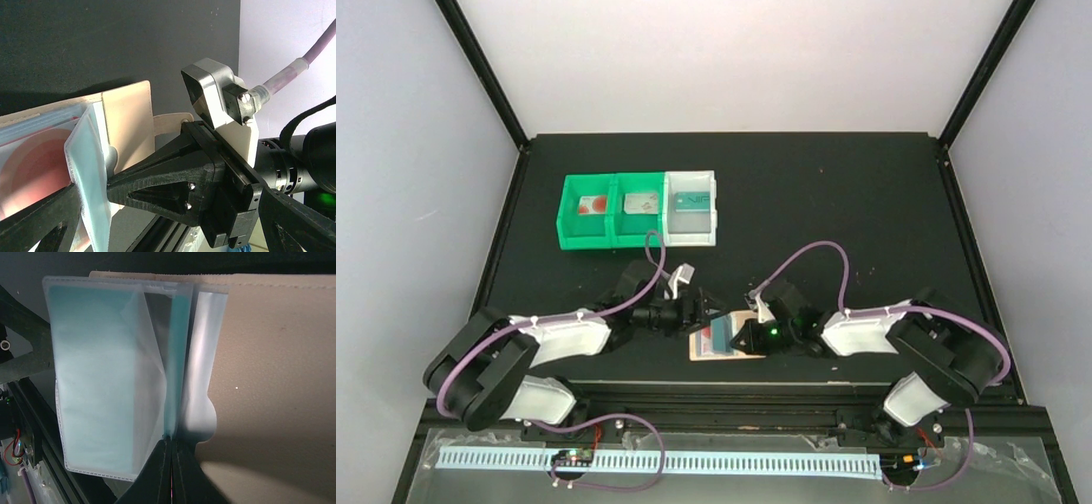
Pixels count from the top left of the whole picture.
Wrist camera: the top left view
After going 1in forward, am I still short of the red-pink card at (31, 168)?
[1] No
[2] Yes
[1] No
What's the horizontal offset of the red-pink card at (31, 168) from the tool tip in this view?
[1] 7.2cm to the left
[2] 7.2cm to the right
[1] 7.2cm to the left
